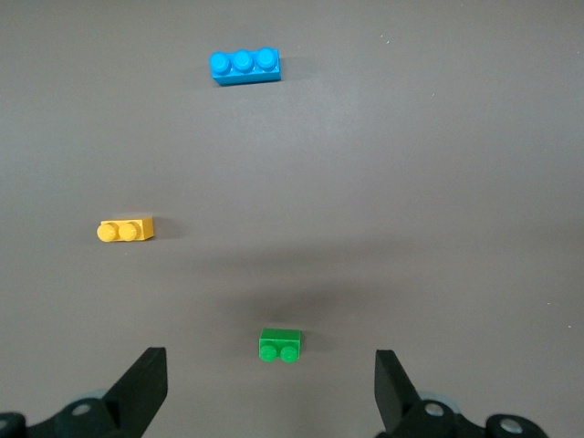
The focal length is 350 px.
Prompt: Give me the in-plane correction for aiming the gripper at the yellow block. A rough figure will do.
Response: left by 23 cm / up by 2 cm

Prompt: From the fingertips, how far forward (along the gripper axis) is the blue three-stud brick at [245, 66]? A rough figure will do.
Response: 33 cm

Prompt: What's the distance to the green two-stud brick at [280, 344] from the camera position? A rough figure will do.
Response: 54 cm

Prompt: left or right of the gripper, the blue three-stud brick at [245, 66]?
Response: left

Prompt: vertical offset, wrist-cam image, gripper line to the blue three-stud brick at [245, 66]
A rough figure will do.
Response: up by 24 cm

Prompt: What forward distance along the gripper's pointing direction separates the fingertips from the yellow block? A rough figure will do.
Response: 34 cm

